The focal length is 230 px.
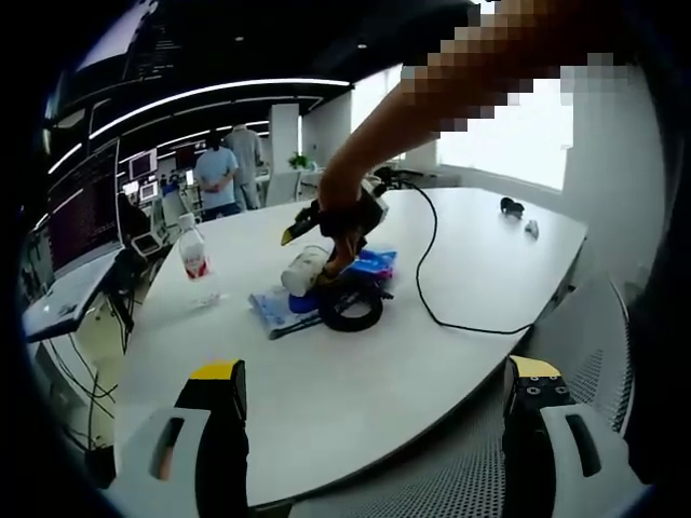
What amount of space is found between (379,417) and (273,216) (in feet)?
3.034

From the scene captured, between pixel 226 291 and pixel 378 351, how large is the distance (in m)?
0.339

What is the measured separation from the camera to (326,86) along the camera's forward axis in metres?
4.123

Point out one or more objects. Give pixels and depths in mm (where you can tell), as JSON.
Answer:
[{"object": "clear water bottle", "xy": [195, 257]}, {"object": "mesh chair", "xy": [588, 324]}, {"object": "black cable", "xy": [419, 281]}, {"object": "cup", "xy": [306, 267], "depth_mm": 368}, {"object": "white table", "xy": [346, 378], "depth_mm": 254}]

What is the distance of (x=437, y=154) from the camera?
2808 mm

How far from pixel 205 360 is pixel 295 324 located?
0.157m

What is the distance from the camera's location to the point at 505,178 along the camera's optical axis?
6.879 ft

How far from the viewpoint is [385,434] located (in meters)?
0.186

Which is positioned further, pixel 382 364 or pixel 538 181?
pixel 538 181

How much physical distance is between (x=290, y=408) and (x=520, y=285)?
500 mm

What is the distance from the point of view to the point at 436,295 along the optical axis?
411 millimetres

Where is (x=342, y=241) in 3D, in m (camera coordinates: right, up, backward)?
(-0.031, 0.032, -0.295)

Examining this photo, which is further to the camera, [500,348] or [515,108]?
[515,108]

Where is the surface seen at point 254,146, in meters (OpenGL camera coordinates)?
(-1.341, 1.422, -2.209)

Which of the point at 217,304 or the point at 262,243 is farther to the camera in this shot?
the point at 262,243

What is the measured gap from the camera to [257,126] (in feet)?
16.450

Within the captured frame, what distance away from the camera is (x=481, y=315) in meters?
0.352

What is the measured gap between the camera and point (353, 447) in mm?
172
